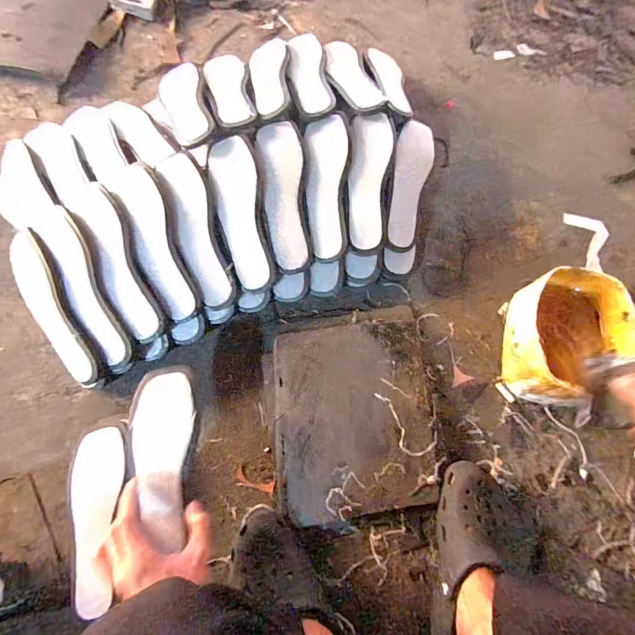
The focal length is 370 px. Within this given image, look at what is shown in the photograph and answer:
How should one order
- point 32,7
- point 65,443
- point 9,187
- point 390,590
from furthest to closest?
point 32,7, point 9,187, point 65,443, point 390,590

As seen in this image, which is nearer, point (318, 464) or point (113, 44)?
point (318, 464)

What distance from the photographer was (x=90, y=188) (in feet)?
1.927

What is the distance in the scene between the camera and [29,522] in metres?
0.595

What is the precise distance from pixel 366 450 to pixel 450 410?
0.157 metres

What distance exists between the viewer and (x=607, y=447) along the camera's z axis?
594 millimetres

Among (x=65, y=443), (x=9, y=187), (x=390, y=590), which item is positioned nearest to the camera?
(x=390, y=590)

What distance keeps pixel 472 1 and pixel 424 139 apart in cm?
47.8

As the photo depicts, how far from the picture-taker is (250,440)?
592 mm

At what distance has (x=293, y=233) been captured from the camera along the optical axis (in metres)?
0.593

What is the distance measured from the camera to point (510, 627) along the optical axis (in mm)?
493

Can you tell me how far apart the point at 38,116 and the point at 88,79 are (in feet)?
0.440

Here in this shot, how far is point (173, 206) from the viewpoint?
0.577 m

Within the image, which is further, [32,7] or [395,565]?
[32,7]

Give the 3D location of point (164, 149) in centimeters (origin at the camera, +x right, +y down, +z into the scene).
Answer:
(-25.6, -28.1, 61.5)

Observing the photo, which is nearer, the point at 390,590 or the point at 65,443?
the point at 390,590

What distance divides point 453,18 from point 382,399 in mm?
884

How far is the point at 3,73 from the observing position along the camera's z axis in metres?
0.801

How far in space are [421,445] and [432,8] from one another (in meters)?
0.970

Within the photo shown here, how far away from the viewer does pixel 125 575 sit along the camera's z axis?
0.397m

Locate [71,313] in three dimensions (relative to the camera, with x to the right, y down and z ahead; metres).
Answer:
(-0.371, -0.005, 0.552)

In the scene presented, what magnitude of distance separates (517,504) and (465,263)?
405 millimetres

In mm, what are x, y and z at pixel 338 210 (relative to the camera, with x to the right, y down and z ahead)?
(35, -177, 610)
